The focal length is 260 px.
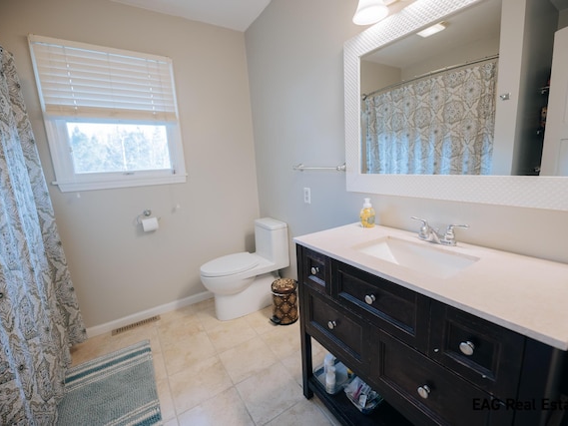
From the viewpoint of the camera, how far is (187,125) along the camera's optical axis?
2258mm

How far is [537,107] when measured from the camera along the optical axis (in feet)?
2.71

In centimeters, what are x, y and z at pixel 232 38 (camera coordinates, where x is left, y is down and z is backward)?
(46, -157, -235)

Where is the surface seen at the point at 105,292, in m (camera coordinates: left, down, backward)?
(1.41, 0.63, -2.13)

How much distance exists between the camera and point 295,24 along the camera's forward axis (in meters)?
1.77

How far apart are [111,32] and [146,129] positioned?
682 mm

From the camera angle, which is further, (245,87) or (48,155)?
(245,87)

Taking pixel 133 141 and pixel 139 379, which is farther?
pixel 133 141

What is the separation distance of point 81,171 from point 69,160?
10 cm

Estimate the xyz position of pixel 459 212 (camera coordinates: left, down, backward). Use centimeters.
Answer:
(-76, 0, -107)

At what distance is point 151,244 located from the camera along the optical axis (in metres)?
2.26

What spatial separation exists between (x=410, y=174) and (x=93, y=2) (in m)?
2.40

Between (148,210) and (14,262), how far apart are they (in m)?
1.00

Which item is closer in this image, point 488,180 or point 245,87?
point 488,180

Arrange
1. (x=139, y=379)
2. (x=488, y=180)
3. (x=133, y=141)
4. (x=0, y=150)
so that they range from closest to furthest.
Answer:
(x=488, y=180)
(x=0, y=150)
(x=139, y=379)
(x=133, y=141)

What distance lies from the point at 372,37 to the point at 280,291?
5.69 feet

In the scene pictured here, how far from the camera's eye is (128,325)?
2.23 metres

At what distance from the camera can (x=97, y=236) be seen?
2057mm

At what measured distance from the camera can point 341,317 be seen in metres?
1.07

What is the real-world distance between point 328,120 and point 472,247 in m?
1.09

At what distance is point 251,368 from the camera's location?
1643 mm

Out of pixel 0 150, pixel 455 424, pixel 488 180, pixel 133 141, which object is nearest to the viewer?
pixel 455 424

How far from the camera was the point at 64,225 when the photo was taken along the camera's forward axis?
1947mm
